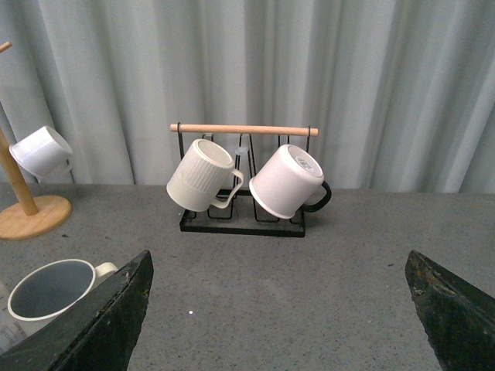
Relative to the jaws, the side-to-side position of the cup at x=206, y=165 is 0.071 m left.
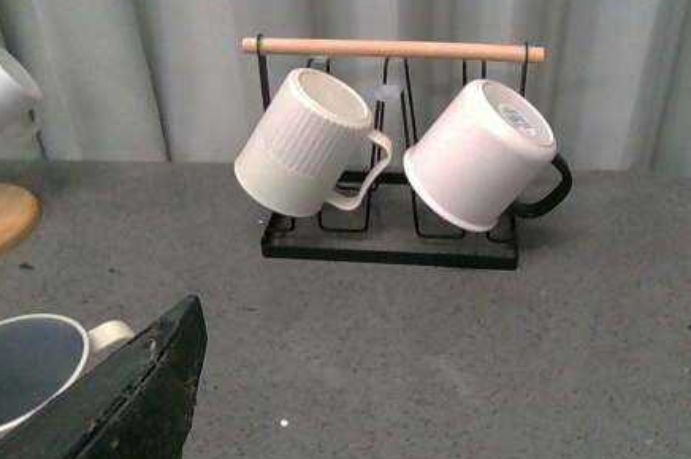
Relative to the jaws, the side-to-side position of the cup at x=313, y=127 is 0.074 m left.
